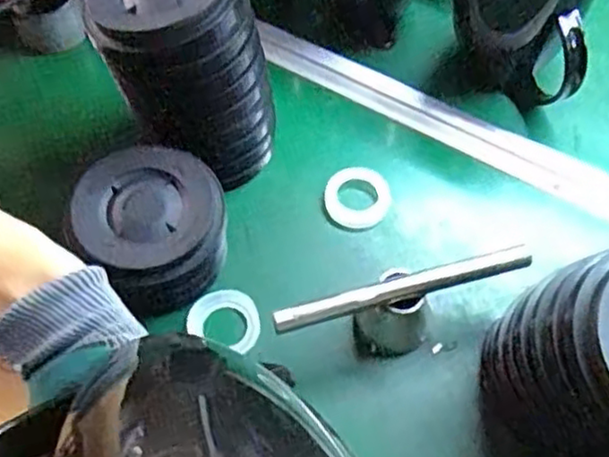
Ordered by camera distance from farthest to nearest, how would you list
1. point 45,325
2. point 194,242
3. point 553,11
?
1. point 553,11
2. point 194,242
3. point 45,325

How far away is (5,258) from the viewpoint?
32.4 centimetres

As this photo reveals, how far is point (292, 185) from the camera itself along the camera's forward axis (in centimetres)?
64.0

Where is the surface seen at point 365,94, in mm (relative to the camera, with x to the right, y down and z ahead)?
(61, -132, 683)

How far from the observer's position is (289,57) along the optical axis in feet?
2.270

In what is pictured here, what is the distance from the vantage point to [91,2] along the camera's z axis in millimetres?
536

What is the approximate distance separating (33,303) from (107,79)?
511 mm

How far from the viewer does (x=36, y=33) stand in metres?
0.714

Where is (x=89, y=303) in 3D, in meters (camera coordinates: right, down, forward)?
(-0.100, 0.035, 0.319)

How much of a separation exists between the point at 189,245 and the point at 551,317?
260 mm

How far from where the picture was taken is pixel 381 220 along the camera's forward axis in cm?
62.2

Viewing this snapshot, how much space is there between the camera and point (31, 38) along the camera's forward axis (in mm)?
720

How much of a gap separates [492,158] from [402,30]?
19.5cm

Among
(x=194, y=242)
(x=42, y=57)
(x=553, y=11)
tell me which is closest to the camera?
(x=194, y=242)

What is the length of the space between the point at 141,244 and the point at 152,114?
11.5 cm

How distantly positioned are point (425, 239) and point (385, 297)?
117 mm

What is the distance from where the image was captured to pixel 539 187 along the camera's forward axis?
0.637 metres

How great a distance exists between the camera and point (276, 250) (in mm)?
622

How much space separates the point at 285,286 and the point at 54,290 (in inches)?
12.00

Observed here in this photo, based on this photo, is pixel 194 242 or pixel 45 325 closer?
pixel 45 325

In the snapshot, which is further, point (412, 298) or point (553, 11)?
point (553, 11)

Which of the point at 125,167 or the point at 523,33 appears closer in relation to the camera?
the point at 125,167

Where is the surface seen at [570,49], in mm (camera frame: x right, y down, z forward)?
(233, -157, 609)
